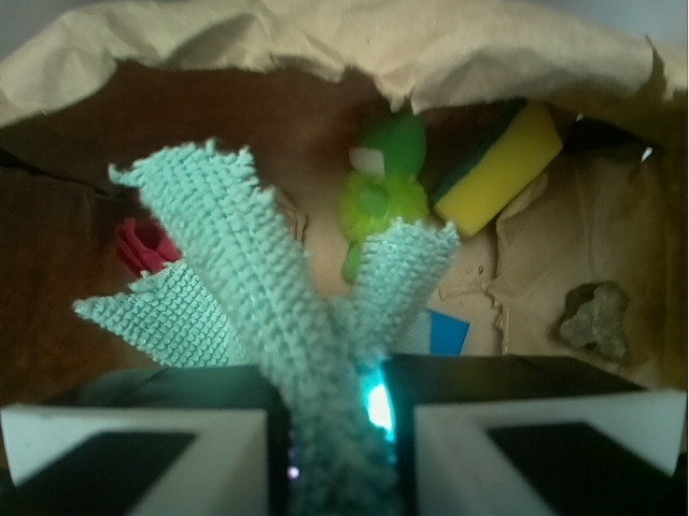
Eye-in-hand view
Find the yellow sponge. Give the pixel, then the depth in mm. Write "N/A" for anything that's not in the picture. (501, 168), 155 millimetres
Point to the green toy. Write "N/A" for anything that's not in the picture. (382, 198)
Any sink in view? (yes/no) no
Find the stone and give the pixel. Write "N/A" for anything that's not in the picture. (593, 319)
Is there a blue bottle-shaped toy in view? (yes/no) no
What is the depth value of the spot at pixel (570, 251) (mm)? 185
